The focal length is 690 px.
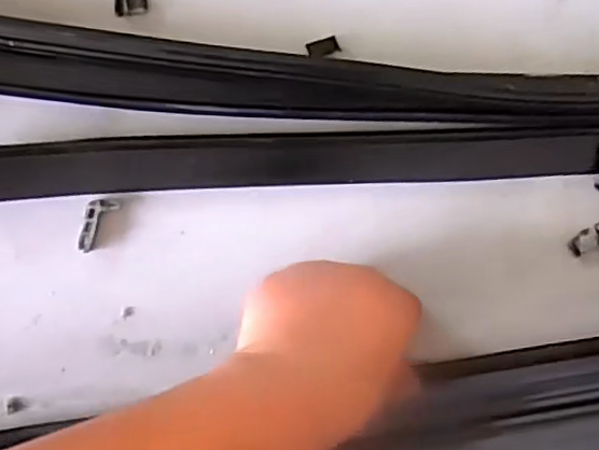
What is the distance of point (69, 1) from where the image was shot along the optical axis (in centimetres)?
37.2

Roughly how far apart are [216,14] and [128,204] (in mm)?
117

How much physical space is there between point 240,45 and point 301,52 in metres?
0.034

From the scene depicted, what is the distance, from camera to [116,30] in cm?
38.1

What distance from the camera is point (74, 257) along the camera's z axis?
1.285ft

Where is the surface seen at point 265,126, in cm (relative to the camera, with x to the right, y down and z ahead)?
(-1.9, -5.7, 39.6)

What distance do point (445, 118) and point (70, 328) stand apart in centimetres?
24.2

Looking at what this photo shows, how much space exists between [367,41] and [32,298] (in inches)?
9.24

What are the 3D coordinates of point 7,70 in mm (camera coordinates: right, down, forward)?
(-153, -82, 368)

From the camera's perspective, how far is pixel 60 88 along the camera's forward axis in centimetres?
37.7

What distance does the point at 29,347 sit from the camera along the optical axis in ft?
1.303

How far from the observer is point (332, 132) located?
39.9 cm

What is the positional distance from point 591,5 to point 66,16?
304 millimetres

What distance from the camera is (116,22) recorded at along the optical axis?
0.380 m

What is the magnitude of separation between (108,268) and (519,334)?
239mm

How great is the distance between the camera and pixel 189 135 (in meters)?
0.397

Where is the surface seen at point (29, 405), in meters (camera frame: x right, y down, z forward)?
(-0.148, 0.099, 0.402)

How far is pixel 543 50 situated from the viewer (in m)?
0.397

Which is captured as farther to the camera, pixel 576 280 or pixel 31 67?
pixel 576 280
